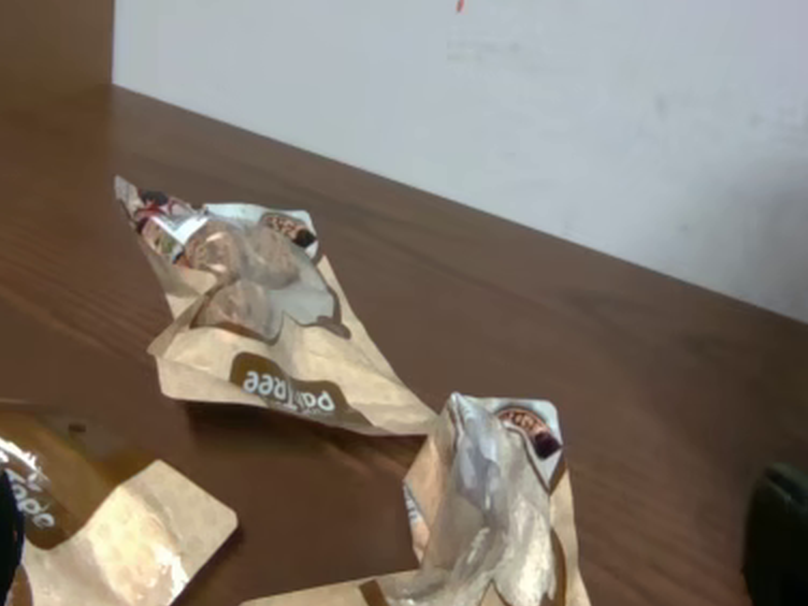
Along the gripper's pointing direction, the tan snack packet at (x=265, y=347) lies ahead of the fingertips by 9.0 inches.
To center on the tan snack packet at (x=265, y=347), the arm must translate left.
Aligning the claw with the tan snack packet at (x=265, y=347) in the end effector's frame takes 1.7 inches left and 4.8 inches down.
